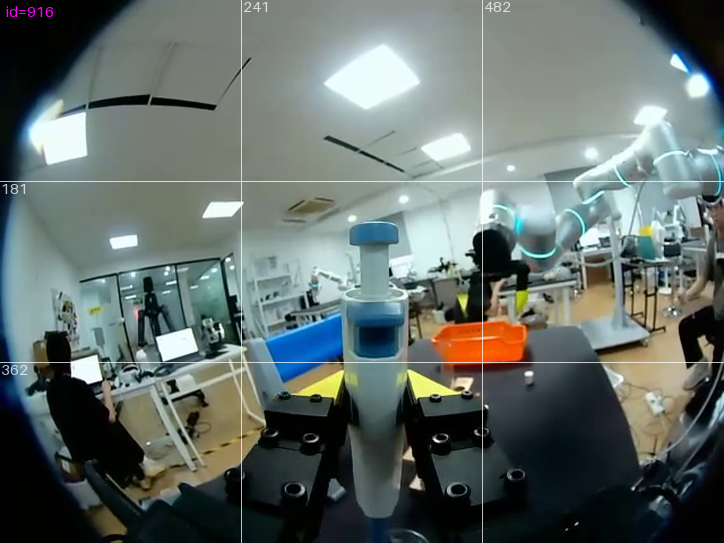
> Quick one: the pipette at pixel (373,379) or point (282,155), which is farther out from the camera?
point (282,155)
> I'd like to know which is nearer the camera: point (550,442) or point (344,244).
point (550,442)
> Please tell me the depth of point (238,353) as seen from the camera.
1.53 m
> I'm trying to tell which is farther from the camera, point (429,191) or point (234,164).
point (429,191)
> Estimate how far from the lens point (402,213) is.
5.94 m
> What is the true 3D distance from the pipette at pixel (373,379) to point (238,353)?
1.82 m
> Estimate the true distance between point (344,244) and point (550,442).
6.24 m
